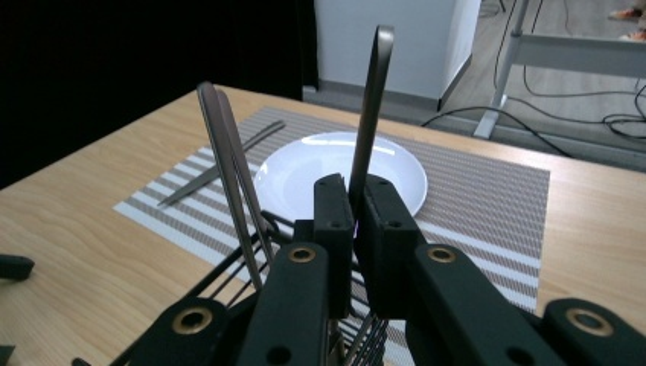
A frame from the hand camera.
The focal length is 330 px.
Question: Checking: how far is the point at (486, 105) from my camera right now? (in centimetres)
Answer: About 183.0 cm

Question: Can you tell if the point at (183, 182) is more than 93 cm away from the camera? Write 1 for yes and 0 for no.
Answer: 0

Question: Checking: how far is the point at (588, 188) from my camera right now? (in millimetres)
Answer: About 372 mm

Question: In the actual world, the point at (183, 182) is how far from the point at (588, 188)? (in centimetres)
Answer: About 48.6 cm

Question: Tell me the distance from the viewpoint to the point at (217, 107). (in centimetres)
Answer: About 16.4 cm

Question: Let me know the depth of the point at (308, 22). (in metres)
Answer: About 1.915 m

